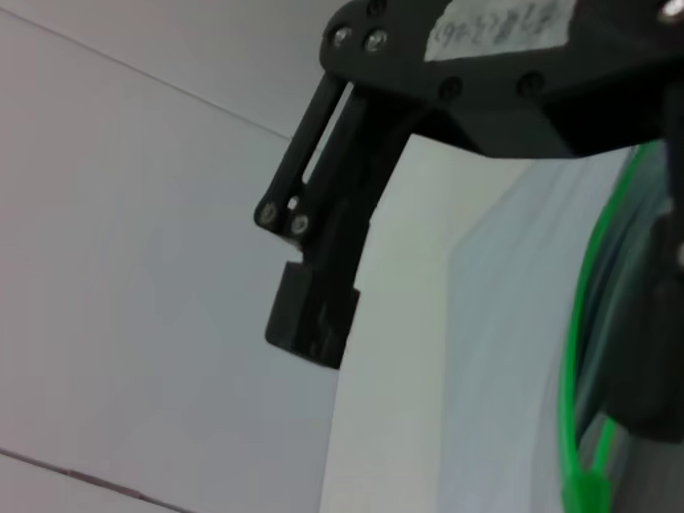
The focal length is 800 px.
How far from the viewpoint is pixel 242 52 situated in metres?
0.86

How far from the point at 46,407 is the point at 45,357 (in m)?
0.04

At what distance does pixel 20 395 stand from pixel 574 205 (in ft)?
1.19

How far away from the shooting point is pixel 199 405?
1.879 feet

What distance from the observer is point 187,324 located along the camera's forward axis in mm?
612

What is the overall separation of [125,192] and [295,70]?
0.969 feet

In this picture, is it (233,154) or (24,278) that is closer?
(24,278)

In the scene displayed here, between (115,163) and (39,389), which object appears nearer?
(39,389)

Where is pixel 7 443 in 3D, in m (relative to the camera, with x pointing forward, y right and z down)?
(0.496, -0.207, 0.116)

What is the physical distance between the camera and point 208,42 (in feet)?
2.77

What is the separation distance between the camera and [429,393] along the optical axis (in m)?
0.46

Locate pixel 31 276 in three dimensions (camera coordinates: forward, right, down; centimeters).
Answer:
(57.6, -22.3, 1.5)

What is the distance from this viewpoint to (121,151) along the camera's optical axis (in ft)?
2.27

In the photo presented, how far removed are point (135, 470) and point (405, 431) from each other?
18.2cm

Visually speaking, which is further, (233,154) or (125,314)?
(233,154)

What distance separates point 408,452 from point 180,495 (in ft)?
0.54

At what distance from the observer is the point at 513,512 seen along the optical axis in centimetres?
32.6

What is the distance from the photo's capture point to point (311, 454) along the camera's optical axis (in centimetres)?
59.0

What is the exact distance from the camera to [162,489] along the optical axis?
1.711 ft

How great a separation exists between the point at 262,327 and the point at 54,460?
0.20 m

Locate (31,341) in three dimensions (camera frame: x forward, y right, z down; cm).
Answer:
(54.5, -21.1, 5.8)
